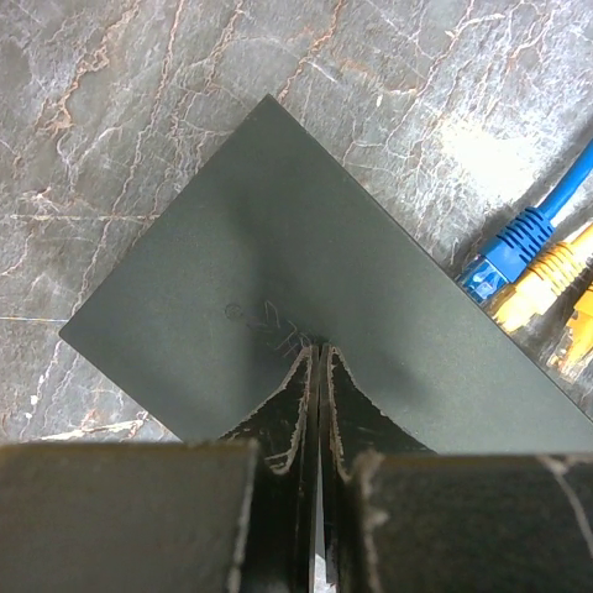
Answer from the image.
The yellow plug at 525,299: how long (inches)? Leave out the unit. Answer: 1.3
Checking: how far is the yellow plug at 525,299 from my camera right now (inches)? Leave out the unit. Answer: 6.1
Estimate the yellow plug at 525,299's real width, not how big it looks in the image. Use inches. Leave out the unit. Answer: 0.5
